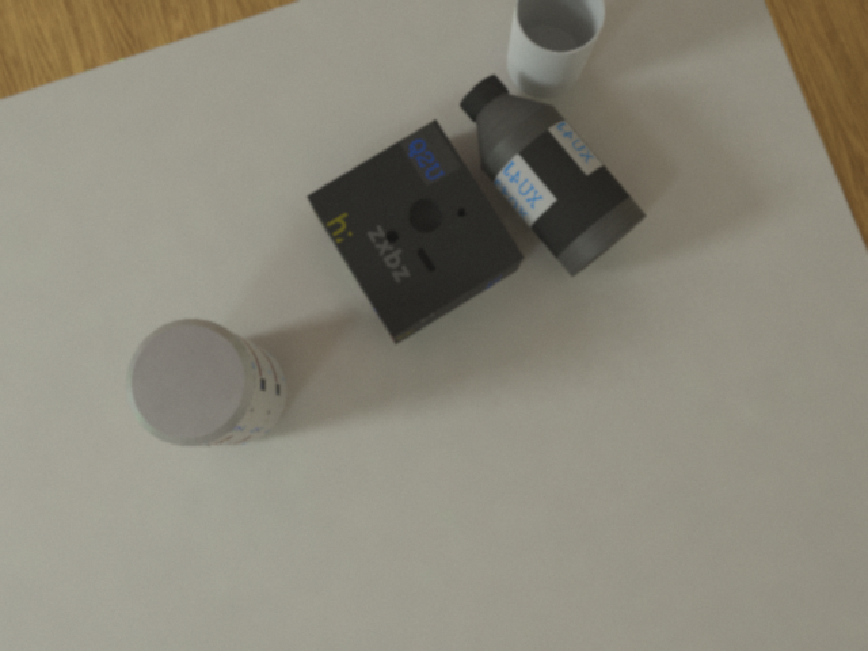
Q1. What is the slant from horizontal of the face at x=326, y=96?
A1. 0°.

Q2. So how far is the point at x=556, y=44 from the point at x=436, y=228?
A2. 6.3 in.

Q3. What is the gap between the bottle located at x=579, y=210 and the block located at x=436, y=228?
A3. 0.4 in.

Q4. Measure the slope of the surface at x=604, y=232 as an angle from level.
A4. 9°.

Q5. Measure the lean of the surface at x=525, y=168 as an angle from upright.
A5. 58°.

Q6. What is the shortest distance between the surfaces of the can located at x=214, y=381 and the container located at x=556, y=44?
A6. 9.4 in.

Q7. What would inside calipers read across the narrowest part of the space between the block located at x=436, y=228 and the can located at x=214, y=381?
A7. 2.8 in.

